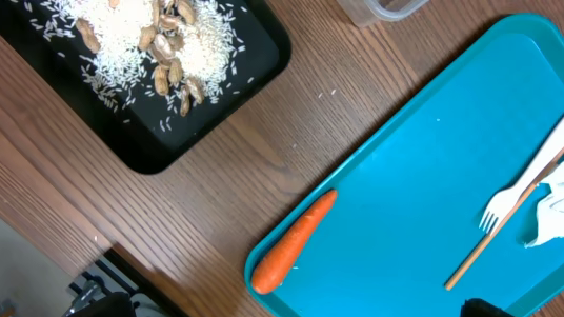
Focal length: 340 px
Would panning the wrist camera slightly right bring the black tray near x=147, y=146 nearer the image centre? no
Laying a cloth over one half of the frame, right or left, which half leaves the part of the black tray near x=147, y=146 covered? left
